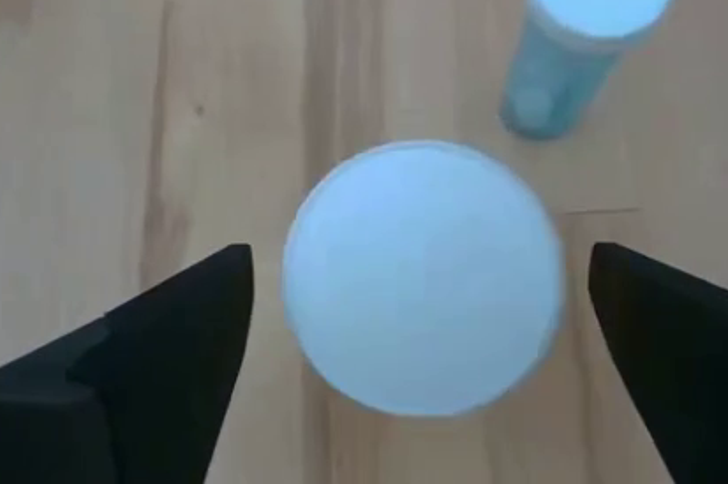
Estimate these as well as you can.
Give the distance from the end effector fingertips to the blue bottle located at [580, 27]. In cm, please. Leave out the unit.
5.5

